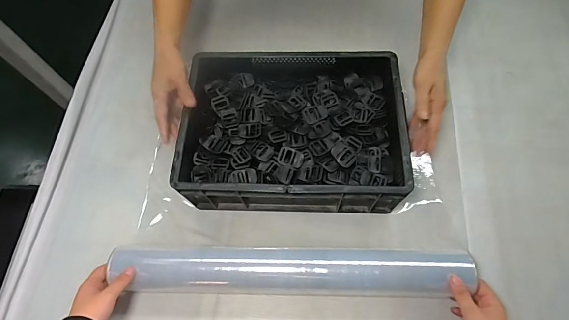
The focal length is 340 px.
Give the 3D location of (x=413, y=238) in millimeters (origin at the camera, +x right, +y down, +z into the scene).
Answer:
(201, 122, 528)

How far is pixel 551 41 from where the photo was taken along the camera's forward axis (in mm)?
659

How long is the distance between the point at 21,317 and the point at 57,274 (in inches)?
2.80

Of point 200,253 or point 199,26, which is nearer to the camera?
point 200,253

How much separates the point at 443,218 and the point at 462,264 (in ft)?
0.32

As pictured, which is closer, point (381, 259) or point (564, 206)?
point (381, 259)

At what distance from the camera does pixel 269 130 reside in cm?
53.5

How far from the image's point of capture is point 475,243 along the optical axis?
0.53 metres

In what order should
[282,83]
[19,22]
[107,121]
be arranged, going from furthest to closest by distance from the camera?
[19,22], [107,121], [282,83]

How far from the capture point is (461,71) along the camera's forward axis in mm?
655

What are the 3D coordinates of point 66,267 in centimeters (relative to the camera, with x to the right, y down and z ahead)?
(-35.5, 17.5, 55.3)

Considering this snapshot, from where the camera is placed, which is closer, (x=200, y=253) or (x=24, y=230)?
(x=200, y=253)

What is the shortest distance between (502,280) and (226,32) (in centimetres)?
68.3

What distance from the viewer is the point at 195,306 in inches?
19.98

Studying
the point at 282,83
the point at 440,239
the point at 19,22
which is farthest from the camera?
the point at 19,22

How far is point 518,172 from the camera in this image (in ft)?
1.90

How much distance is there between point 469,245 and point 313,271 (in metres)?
0.26

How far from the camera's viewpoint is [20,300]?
0.52m

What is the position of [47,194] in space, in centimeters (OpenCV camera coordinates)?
(-40.7, 5.9, 58.4)

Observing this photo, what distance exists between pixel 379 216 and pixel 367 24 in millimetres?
428

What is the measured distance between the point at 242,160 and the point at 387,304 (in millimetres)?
301

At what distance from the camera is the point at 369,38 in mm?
744

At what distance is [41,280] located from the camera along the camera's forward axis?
1.761ft
